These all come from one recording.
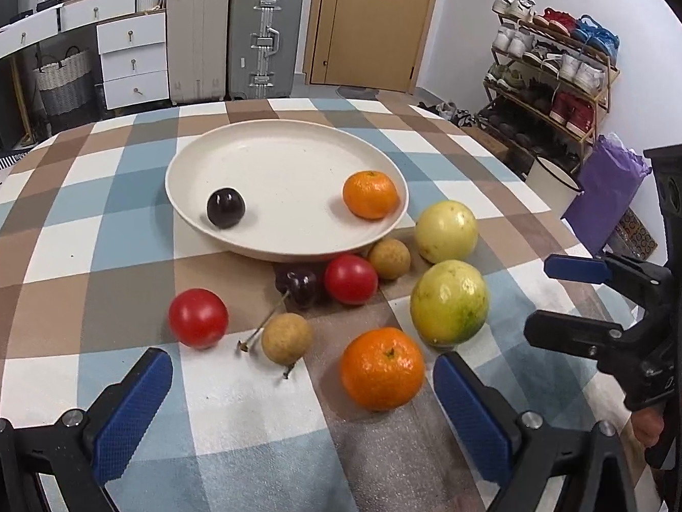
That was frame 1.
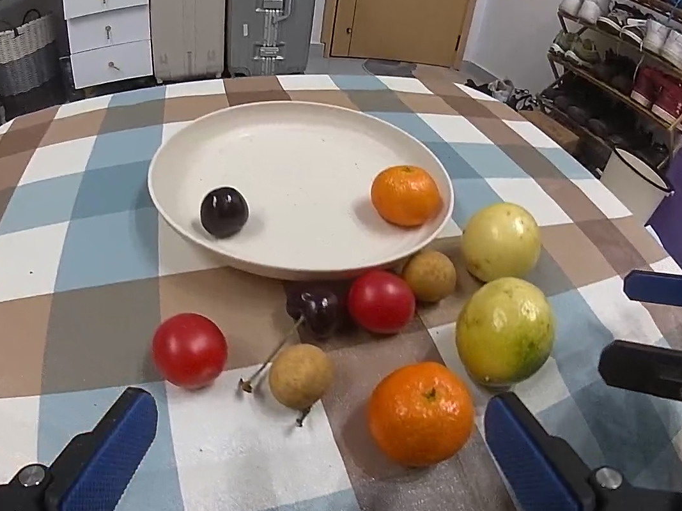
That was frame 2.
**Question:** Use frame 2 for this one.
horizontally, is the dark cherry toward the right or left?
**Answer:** left

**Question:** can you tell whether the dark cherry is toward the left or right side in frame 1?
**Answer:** left

